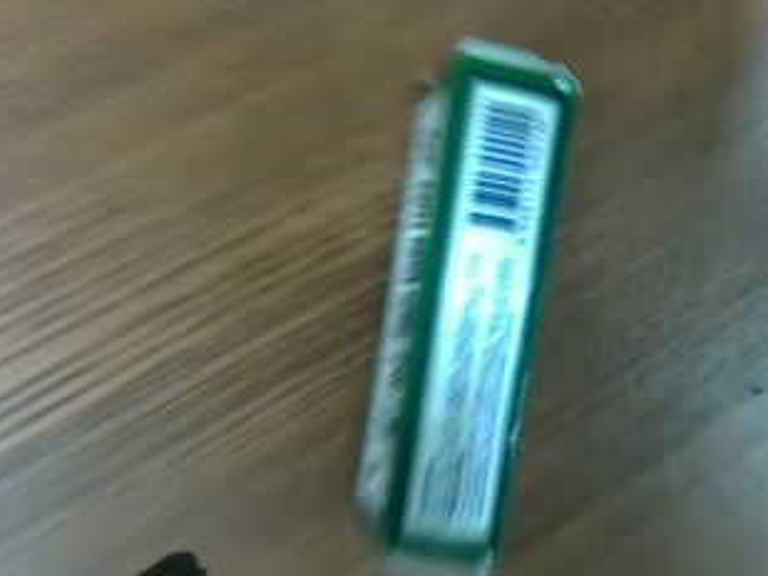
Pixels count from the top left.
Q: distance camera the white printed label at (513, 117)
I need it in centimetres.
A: 15.0 centimetres or so.
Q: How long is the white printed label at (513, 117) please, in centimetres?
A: It's 8.6 centimetres long.
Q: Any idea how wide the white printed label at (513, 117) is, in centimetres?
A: Close to 1.7 centimetres.
